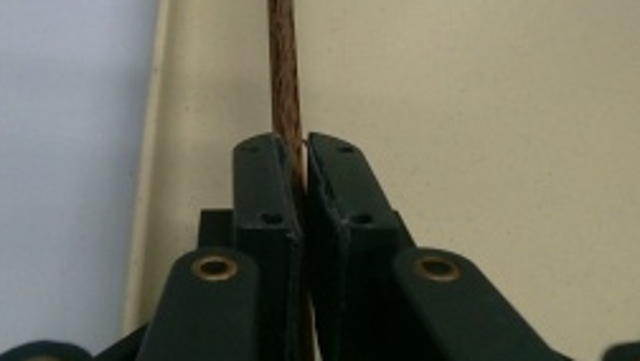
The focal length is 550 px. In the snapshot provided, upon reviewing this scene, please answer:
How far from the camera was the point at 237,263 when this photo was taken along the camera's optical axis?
0.234 ft

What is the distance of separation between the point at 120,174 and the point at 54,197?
0.015 meters

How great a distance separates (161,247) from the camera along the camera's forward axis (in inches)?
4.50

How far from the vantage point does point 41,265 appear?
0.104 meters

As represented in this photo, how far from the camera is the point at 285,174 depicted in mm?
93

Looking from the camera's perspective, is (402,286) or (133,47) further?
(133,47)

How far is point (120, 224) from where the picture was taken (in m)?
0.115

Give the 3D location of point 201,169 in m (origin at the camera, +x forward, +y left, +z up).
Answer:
(0.129, 0.028, 0.003)

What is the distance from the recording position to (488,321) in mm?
64

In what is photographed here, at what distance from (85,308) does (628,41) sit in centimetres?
20.8

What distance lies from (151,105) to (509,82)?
116 mm

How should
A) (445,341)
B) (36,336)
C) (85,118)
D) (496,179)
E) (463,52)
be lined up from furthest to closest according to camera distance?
(463,52) → (496,179) → (85,118) → (36,336) → (445,341)

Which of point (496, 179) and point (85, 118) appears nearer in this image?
point (85, 118)

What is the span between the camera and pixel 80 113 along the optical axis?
0.126 meters

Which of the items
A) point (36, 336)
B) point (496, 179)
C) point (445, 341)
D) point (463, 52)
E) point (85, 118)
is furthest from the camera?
point (463, 52)

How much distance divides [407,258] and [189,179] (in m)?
0.066

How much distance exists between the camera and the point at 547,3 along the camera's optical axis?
0.215m

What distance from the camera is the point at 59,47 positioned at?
13.4cm

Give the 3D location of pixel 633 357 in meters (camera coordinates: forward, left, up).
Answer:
(0.063, -0.032, -0.018)

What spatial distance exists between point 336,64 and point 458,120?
0.127ft

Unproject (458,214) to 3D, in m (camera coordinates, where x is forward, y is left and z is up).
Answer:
(0.147, -0.034, -0.008)

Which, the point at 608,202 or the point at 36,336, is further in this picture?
the point at 608,202

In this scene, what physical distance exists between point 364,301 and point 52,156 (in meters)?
0.079
